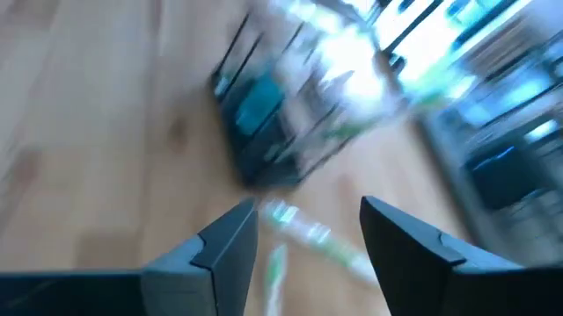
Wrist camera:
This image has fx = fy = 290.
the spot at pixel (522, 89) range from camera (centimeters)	270.8
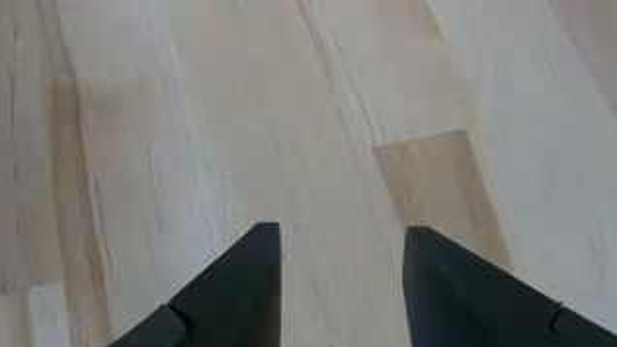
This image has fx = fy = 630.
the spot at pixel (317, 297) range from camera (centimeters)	17.2
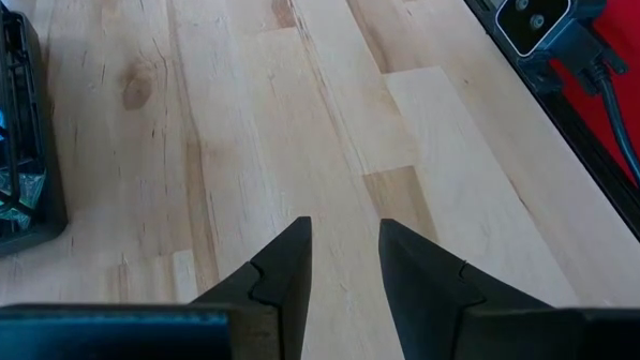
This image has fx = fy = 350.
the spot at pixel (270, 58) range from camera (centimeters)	23.2
